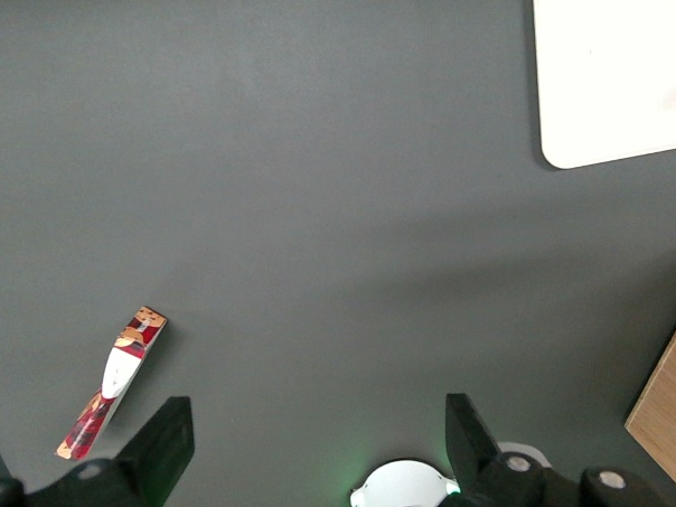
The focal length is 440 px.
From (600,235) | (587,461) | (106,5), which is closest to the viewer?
(106,5)

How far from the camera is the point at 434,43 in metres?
0.528

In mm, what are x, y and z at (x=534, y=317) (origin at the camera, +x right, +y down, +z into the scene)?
(292, 95, 637)

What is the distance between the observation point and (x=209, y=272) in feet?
2.082

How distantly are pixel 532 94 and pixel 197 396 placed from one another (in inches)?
25.98

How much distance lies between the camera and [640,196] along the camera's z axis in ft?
1.882

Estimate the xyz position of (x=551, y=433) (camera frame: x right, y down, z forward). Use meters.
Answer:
(0.351, 0.296, 0.699)

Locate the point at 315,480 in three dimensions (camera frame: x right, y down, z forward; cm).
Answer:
(-4.0, 39.4, 74.6)

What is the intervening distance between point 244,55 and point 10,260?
0.455 metres

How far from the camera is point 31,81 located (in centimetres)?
56.2

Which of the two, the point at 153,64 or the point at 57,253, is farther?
the point at 57,253

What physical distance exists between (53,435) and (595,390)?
2.942 feet

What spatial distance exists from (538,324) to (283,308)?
382mm

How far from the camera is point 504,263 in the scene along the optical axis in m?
0.612

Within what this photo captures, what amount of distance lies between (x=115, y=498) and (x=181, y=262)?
1.875 ft

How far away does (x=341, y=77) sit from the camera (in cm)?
54.5

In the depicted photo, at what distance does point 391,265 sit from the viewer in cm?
62.0

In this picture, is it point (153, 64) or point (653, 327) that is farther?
point (653, 327)

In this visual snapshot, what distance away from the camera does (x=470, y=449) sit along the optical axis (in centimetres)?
11.3

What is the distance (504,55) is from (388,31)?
14.4 cm

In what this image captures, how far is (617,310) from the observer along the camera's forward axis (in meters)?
0.628

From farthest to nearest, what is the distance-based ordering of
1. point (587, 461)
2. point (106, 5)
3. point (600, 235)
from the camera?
1. point (587, 461)
2. point (600, 235)
3. point (106, 5)

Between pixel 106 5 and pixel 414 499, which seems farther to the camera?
pixel 414 499
